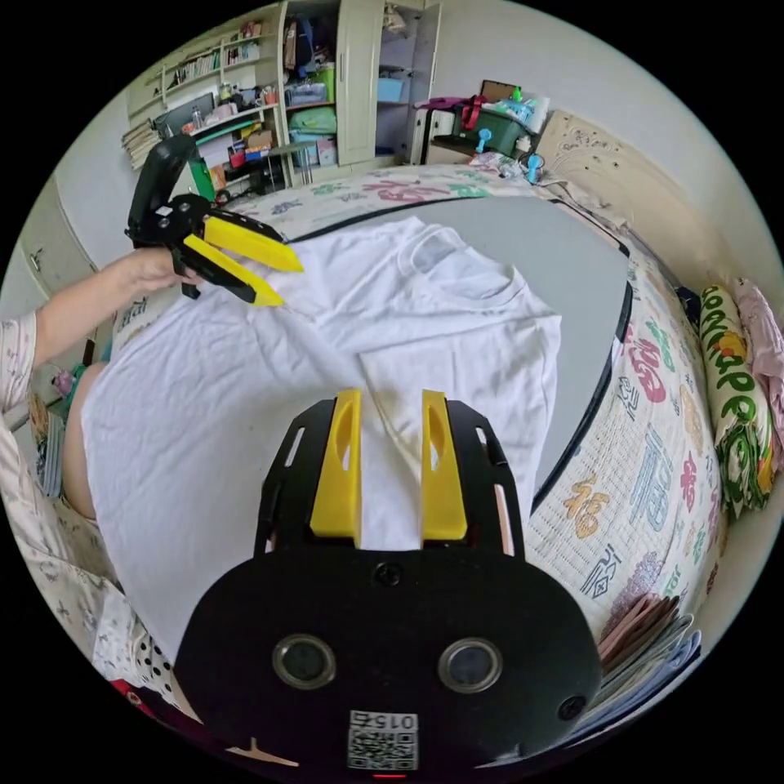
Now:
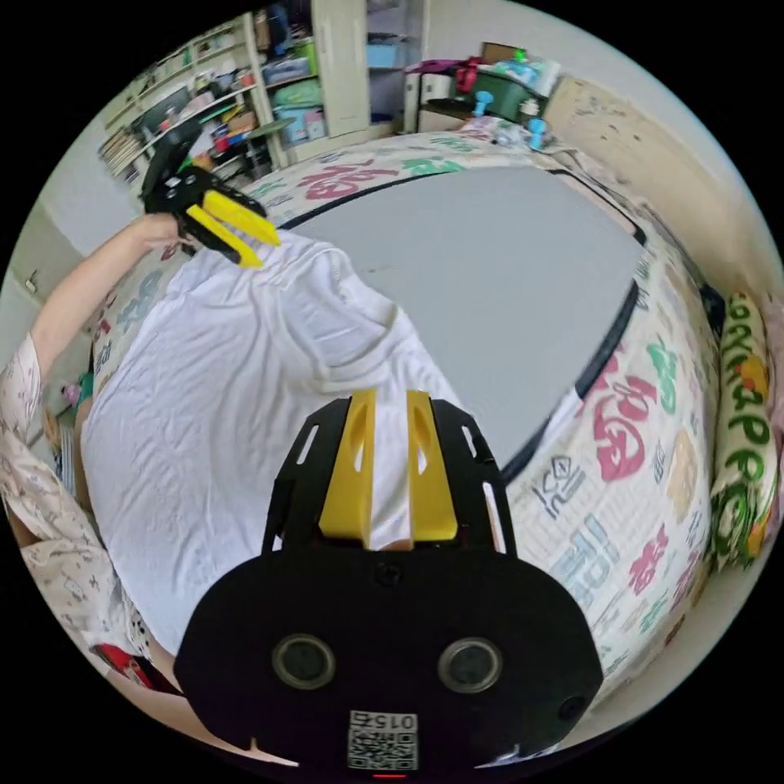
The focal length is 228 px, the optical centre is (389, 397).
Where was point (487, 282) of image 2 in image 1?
[550, 268]
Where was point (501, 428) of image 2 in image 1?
[591, 350]
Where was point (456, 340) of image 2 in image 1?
[548, 297]
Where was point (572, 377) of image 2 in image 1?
[613, 329]
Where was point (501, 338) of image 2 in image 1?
[571, 300]
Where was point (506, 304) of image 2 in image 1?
[565, 282]
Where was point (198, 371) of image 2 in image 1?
[326, 295]
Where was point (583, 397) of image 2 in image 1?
[621, 343]
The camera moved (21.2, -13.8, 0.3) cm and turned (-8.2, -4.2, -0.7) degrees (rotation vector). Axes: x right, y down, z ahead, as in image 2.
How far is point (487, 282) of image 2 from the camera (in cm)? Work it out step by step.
Match in image 1: (550, 268)
Lens distortion: too large to triangulate
Depth by eye: about 28.3 cm
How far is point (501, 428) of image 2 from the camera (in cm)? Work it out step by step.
Match in image 1: (591, 350)
Lens distortion: too large to triangulate
Depth by eye: about 23.0 cm
